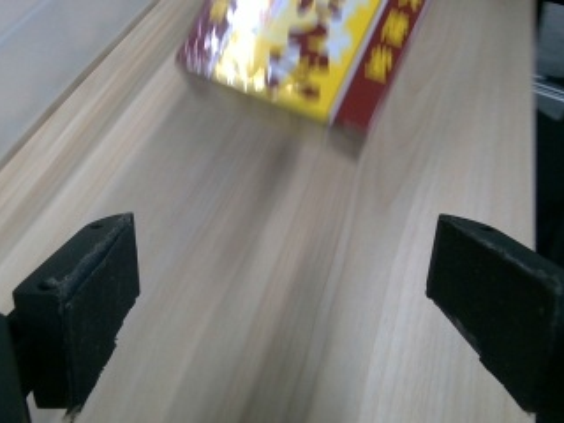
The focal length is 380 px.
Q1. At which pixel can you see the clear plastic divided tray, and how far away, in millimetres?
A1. can't see any clear plastic divided tray

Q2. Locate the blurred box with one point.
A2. <300, 53>

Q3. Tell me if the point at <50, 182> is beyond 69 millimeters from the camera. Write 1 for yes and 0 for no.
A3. 1

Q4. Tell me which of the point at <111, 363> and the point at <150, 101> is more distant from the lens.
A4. point at <150, 101>

